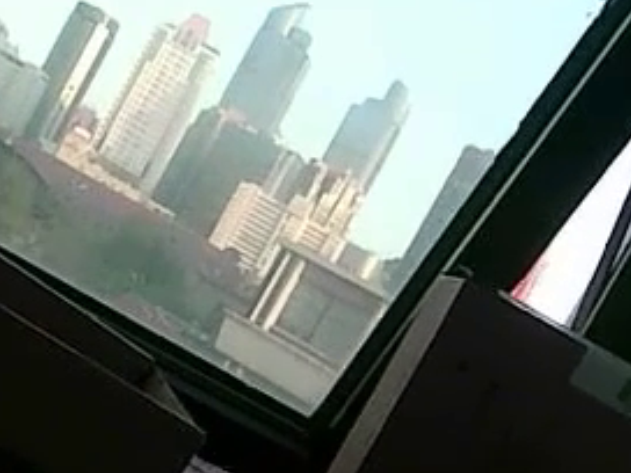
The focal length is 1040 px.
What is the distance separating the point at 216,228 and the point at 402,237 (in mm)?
121

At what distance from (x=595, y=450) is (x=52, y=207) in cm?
39.1

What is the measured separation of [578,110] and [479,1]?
9.1 cm

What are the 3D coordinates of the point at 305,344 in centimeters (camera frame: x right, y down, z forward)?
(-0.6, 7.2, 69.7)

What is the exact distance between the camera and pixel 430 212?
70.0cm

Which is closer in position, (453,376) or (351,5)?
(453,376)

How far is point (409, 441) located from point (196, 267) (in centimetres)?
30.5

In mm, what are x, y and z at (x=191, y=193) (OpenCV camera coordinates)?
(-80, -28, 682)

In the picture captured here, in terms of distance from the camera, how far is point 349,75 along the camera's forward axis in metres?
0.686

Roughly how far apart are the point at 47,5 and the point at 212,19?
0.104 meters

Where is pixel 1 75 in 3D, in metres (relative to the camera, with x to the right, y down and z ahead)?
(-0.201, -0.104, 0.666)

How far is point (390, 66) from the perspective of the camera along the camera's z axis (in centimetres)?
68.8

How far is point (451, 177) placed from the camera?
70.0cm

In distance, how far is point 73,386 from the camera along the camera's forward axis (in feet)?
1.160

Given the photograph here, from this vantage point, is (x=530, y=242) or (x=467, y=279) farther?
(x=530, y=242)

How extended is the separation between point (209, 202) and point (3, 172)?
0.136 metres

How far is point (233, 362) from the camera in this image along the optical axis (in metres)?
0.694

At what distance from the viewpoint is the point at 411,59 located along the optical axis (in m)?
0.689

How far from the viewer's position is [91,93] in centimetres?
67.2

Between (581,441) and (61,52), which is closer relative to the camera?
(581,441)

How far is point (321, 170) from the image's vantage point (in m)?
0.690
